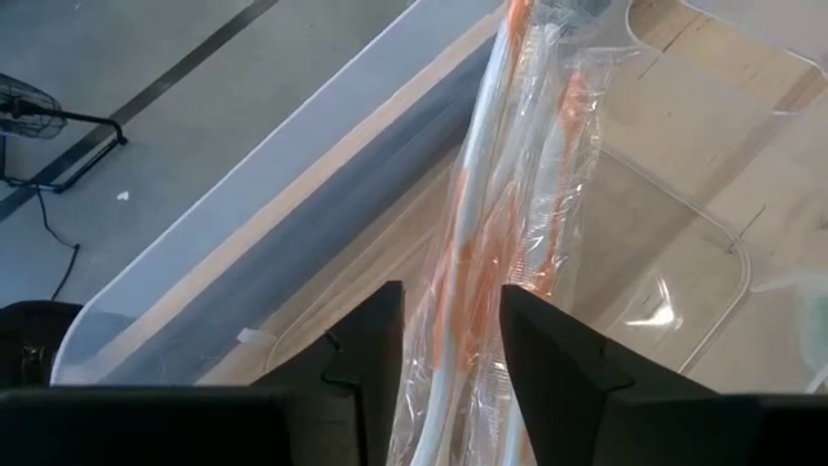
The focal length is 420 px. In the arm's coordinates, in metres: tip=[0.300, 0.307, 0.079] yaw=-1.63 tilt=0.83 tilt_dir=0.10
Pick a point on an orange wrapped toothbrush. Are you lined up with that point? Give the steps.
Orange wrapped toothbrush: pixel (498, 194)
Going straight down, the gripper lands at: (459, 322)
Offset right in the picture ~ 0.015 m
Offset up in the picture ~ 0.037 m
Picture right, in the arm's axes = (cos(yaw), sin(yaw)) = (cos(-1.63), sin(-1.63)) = (-0.059, -0.998)
Picture up, in the arm's axes = (-sin(yaw), cos(yaw)) = (0.998, -0.059)
Move = offset right * picture right + offset up * picture up = 0.015 * (-0.059, -0.998) + 0.037 * (0.998, -0.059) = (0.036, -0.017) m
Goal = tip + move = (0.300, 0.307) + (0.036, -0.017) = (0.336, 0.290) m
Length of the move = sqrt(0.036**2 + (-0.017)**2) = 0.040 m
Lined up (within 0.02 m)? 0.040 >= 0.02, so no
